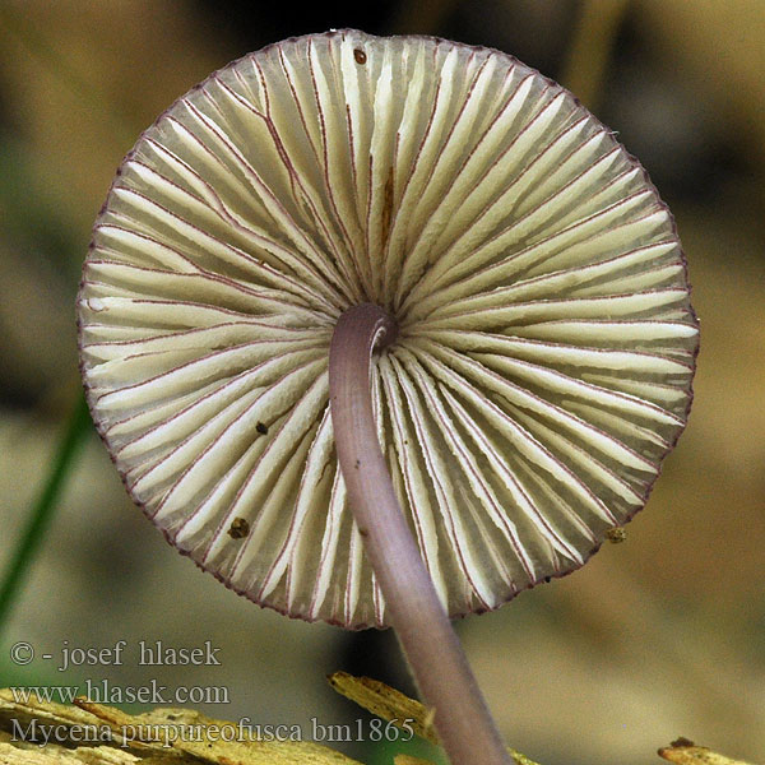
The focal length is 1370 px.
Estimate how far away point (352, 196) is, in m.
0.04
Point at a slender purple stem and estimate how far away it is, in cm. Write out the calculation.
Location: (402, 548)
Edge pixels: (341, 319), (467, 763)
Apparent size = √((467 - 341)² + (763 - 319)²) = 462 px
Real size ≈ 1.1 cm
Distance from the camera = focal length × real size / apparent size = 1370 × 1.1 / 462 = 3.3 cm
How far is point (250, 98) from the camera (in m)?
0.03
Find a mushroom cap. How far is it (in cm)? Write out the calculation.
Location: (466, 296)
Edge pixels: (83, 281), (690, 357)
Apparent size = √((690 - 83)² + (357 - 281)²) = 612 px
Real size ≈ 1.7 cm
Distance from the camera = focal length × real size / apparent size = 1370 × 1.7 / 612 = 3.8 cm
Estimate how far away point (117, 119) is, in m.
0.05
